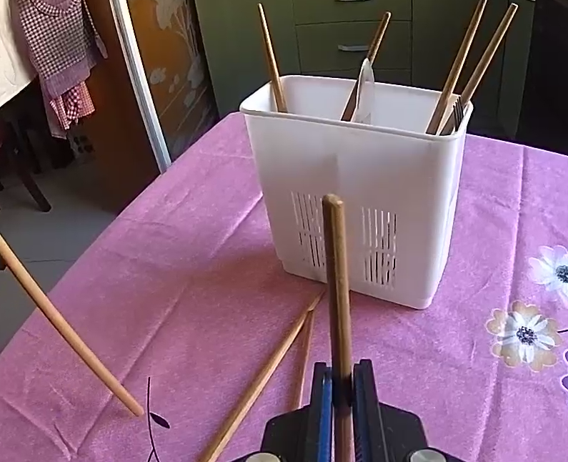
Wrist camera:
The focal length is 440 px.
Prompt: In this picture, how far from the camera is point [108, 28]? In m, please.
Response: 1.183m

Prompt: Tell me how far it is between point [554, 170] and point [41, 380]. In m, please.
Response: 0.579m

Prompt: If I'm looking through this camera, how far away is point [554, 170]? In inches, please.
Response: 17.5in

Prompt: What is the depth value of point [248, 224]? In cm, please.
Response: 44.3cm

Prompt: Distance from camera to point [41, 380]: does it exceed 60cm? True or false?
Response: false

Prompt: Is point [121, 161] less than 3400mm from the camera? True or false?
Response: true

